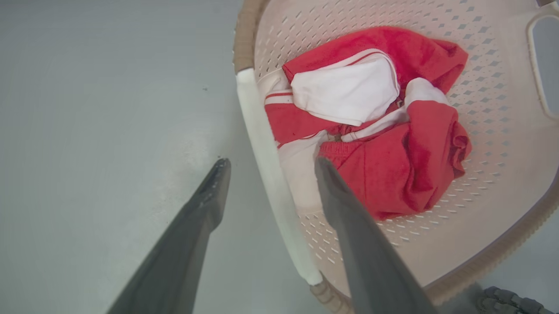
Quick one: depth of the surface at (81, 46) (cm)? 24.9 cm
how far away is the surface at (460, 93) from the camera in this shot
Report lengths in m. 0.281 m
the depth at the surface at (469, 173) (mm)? 262 mm
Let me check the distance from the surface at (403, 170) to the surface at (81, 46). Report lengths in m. 0.414 m
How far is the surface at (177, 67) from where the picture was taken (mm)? 275 mm
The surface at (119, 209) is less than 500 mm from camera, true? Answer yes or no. yes
